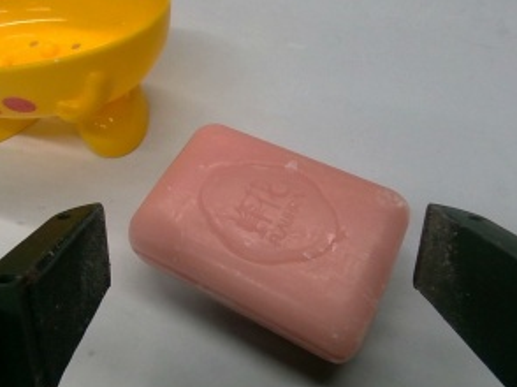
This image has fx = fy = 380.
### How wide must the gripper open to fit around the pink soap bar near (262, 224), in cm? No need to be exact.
Just about 5 cm.

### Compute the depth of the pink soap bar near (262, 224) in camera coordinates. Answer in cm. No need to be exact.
Roughly 11 cm from the viewpoint.

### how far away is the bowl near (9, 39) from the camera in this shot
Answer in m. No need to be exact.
It's 0.16 m away.

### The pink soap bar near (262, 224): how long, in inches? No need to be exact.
I make the pink soap bar near (262, 224) about 3 in.

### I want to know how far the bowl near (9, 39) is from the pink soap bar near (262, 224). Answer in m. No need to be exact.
Approximately 0.14 m.

